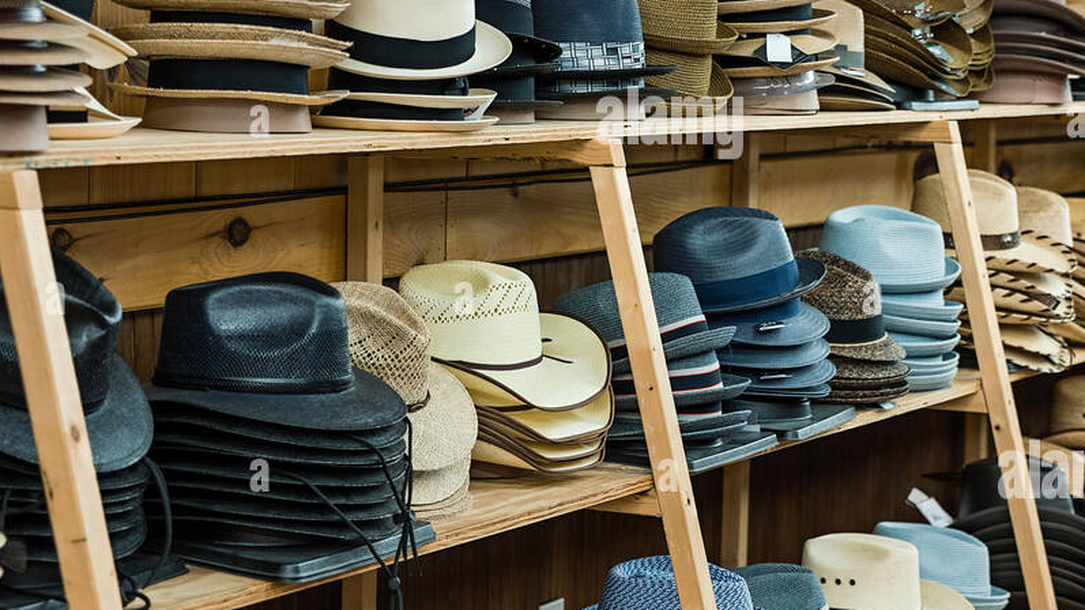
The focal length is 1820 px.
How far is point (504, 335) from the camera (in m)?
2.590
